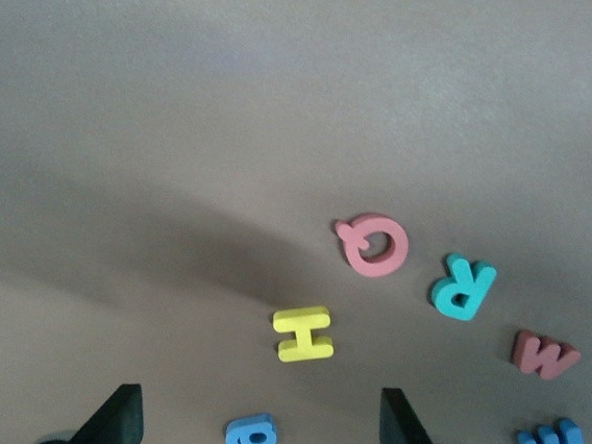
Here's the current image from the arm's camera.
up/down move to align with the small blue lowercase letter at pixel (251, 434) (tool frame) ... down: 6.3 cm
the small blue lowercase letter at pixel (251, 434) forward separation from the fingertips along the tool axis ... 9.3 cm
the small blue lowercase letter at pixel (251, 434) lateral displacement from the gripper axis ... left: 1.3 cm
